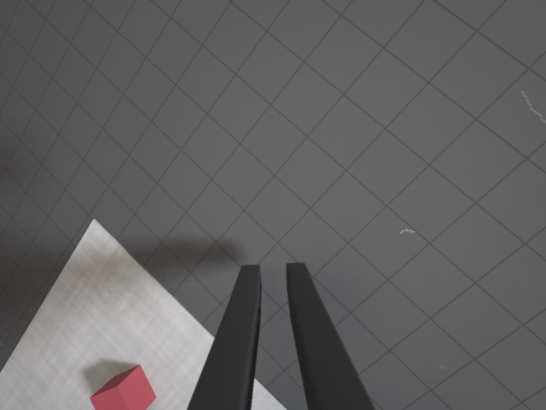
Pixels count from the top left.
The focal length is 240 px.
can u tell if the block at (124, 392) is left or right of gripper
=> left
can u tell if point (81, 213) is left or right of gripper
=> left
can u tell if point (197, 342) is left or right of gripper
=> left
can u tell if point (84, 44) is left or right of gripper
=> left
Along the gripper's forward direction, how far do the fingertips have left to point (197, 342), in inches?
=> 0.9
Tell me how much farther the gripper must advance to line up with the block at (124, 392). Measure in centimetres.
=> 1.1
